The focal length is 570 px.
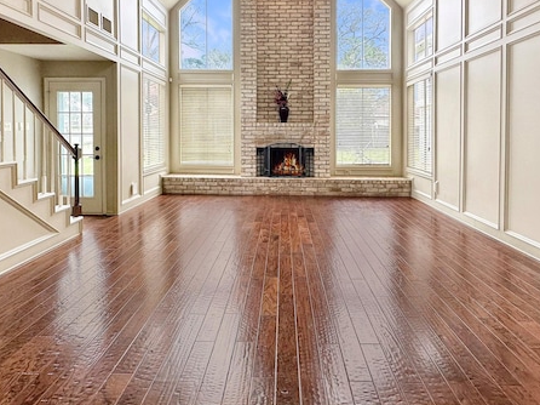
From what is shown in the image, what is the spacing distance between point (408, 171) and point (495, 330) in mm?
8026

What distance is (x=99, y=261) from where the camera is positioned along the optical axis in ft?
16.8

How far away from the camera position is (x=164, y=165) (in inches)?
442

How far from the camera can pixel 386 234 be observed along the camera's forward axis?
6658mm

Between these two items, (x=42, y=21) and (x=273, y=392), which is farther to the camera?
(x=42, y=21)

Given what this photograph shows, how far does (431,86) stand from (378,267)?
5259 mm

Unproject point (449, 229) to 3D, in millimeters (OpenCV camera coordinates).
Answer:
(2199, 336, 7041)

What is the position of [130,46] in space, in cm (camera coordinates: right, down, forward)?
(-213, -236, 877)

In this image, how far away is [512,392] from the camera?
246 centimetres

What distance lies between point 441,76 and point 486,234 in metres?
3.14

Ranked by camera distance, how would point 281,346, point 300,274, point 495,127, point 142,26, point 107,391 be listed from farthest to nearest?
point 142,26 → point 495,127 → point 300,274 → point 281,346 → point 107,391

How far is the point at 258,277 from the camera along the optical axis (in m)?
4.55

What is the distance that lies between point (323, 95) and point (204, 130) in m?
2.52

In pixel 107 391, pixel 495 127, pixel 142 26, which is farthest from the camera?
pixel 142 26

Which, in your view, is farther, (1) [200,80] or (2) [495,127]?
(1) [200,80]

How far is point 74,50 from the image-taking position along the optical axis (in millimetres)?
7009

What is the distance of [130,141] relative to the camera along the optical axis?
347 inches

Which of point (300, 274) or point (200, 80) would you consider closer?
point (300, 274)

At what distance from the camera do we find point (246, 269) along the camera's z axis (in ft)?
15.8

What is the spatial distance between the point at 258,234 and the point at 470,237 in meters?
2.40

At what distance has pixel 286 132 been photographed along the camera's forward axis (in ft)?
37.4

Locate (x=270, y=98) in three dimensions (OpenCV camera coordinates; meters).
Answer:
(0.01, -2.06, 11.52)

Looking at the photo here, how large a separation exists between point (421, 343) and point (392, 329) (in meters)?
0.27
